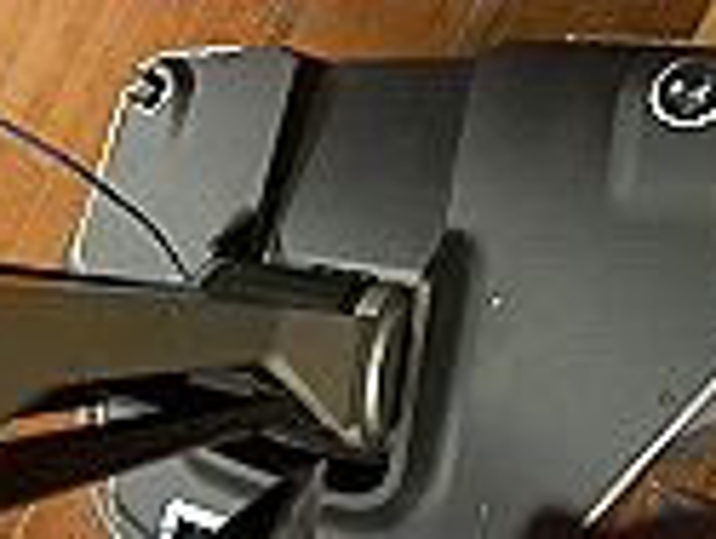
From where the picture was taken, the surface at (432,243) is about 462 millimetres away.
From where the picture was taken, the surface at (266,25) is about 891 millimetres away.
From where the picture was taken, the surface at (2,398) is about 171 millimetres away.
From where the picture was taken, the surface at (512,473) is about 375 millimetres away.
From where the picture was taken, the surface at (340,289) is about 379 millimetres away.
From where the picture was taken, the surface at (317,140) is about 547 millimetres away.
